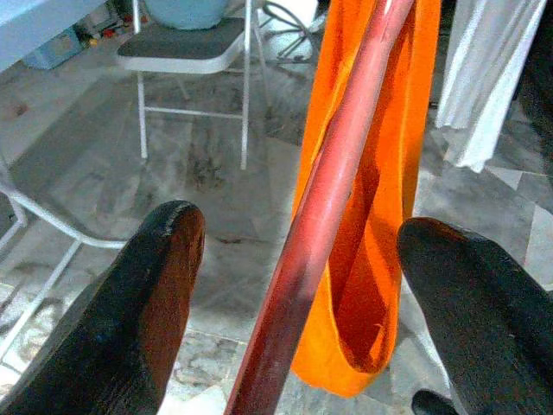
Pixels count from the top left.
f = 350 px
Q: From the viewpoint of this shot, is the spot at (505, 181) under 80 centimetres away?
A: no
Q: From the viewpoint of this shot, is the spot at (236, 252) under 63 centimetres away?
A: no
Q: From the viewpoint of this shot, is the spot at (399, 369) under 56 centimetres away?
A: no
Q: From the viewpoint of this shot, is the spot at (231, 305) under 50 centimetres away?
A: no
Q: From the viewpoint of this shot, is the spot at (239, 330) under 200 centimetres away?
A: yes
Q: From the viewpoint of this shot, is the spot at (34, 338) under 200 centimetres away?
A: yes
